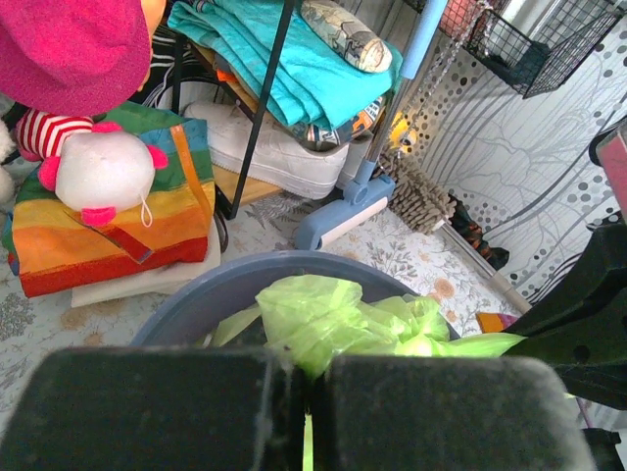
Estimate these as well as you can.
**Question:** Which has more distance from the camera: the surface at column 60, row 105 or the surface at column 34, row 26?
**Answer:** the surface at column 60, row 105

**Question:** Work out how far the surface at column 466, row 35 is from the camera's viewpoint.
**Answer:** 54.4cm

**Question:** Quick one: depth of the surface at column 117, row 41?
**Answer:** 37.0cm

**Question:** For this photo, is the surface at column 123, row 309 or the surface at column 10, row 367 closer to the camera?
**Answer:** the surface at column 10, row 367

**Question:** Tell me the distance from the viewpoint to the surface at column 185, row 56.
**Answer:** 59.7cm

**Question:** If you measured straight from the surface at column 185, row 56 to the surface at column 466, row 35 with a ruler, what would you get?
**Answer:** 42.7cm

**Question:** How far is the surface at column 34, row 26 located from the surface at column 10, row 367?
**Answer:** 34.5cm

